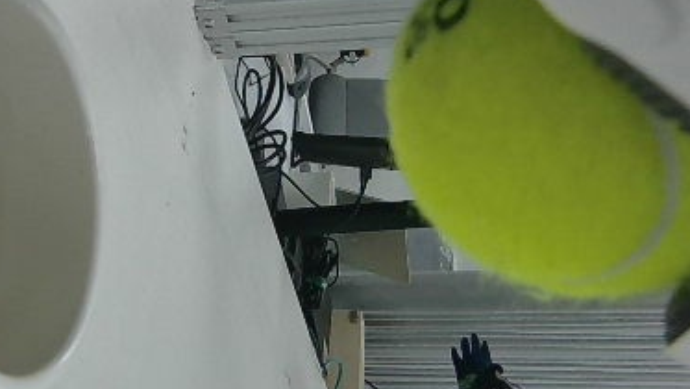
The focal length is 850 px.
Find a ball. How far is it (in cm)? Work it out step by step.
Location: (568, 184)
Endpoints: (413, 17), (675, 284)
Span in pixels = √((675 - 413)² + (284 - 17)²) = 374 px
True span ≈ 5.7 cm
Distance from the camera = focal length × true span / span in pixels = 850 × 5.7 / 374 = 13.0 cm
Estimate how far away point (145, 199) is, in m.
0.56
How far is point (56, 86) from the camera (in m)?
0.24
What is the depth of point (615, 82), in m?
0.12
